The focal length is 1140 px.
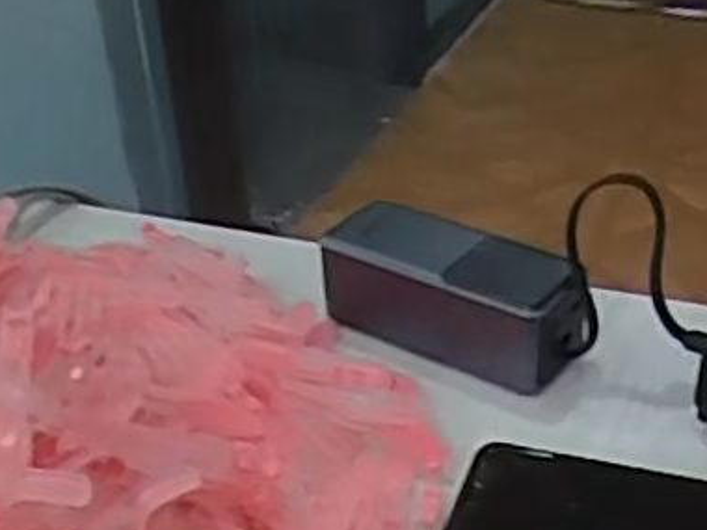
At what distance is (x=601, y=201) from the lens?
2.127 metres

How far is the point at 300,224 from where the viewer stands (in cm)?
248.4

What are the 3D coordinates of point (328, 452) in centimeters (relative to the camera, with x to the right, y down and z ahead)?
(-1.1, 8.0, 48.7)

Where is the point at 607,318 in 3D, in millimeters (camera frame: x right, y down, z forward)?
(133, 28, 589)

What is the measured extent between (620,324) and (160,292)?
23.5 centimetres

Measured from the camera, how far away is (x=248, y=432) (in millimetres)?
470

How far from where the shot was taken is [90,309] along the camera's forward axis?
0.556 metres

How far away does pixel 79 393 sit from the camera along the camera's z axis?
18.26 inches

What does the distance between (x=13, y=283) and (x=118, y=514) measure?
213 millimetres

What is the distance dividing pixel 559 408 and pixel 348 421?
0.329 feet

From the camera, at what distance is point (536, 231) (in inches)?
91.79

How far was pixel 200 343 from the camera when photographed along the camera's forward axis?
0.535 metres

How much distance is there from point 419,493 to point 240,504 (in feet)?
0.256

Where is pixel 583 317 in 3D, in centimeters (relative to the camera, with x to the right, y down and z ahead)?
(10.9, 2.5, 53.4)

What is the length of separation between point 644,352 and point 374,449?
0.529 feet

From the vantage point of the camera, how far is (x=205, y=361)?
521 millimetres

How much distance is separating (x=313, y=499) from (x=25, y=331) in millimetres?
123

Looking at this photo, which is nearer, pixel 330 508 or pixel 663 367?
pixel 330 508

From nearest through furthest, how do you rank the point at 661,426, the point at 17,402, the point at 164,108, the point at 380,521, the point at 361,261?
the point at 17,402, the point at 380,521, the point at 661,426, the point at 361,261, the point at 164,108

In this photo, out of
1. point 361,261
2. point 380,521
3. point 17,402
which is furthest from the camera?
point 361,261

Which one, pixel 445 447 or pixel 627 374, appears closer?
pixel 445 447

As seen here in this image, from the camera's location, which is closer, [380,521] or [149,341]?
[380,521]

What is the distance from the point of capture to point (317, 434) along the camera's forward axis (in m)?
0.490
